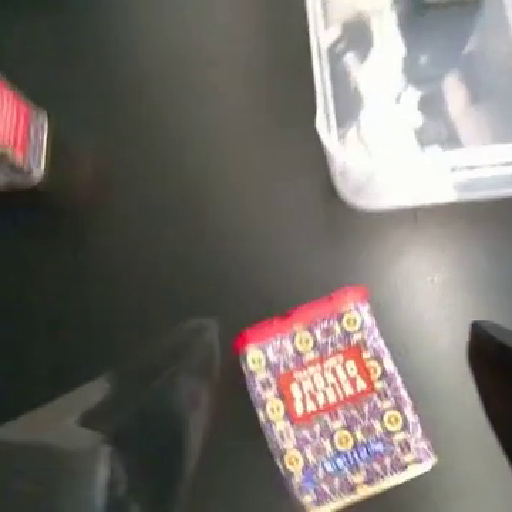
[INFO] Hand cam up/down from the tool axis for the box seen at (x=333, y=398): down
